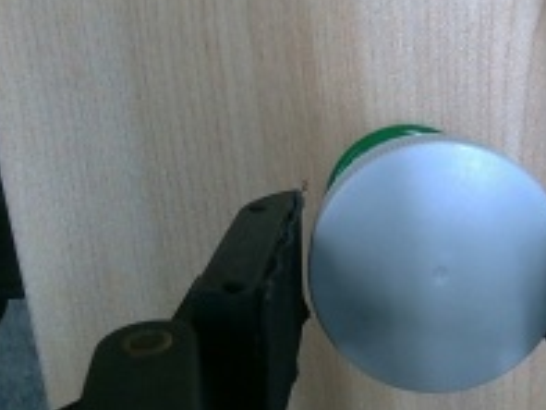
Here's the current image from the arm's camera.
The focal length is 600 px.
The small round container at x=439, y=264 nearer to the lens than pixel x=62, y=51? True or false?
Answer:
true
